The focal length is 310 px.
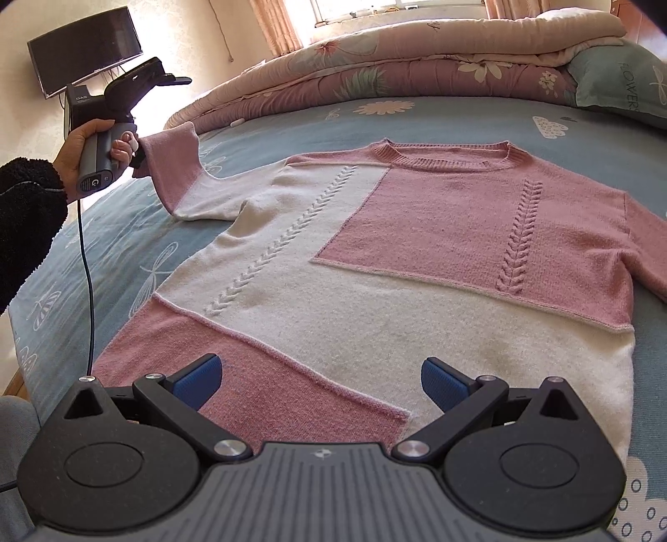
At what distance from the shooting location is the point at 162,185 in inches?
17.29

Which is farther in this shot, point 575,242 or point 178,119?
point 178,119

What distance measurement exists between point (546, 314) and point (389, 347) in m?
0.113

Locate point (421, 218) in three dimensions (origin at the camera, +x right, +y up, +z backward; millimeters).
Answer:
(95, 66, -287)

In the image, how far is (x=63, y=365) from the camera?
0.294 metres

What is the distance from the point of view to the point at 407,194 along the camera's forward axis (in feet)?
1.071

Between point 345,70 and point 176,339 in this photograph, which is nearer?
point 176,339

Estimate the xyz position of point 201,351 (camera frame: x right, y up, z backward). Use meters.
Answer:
(-0.101, -0.054, -0.242)

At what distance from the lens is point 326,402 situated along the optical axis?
0.182 m

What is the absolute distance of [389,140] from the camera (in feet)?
1.443

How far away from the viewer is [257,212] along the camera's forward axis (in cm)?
37.6

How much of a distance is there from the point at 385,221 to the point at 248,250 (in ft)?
0.491

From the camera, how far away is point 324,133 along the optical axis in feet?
1.918

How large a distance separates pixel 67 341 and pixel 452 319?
0.477 metres

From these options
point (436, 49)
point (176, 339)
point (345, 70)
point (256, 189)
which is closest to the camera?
point (176, 339)

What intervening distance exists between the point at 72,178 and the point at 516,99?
2.845 feet

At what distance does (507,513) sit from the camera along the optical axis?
0.111ft

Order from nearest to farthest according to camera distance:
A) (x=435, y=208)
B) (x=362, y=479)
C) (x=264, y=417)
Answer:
(x=362, y=479) < (x=264, y=417) < (x=435, y=208)

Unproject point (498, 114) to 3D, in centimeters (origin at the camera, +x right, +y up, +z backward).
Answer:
(34.9, 34.2, -47.8)

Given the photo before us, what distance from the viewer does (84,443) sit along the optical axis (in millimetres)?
45

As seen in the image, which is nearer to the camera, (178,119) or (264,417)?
(264,417)

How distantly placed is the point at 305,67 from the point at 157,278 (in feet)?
2.676

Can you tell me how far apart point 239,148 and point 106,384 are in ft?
2.016
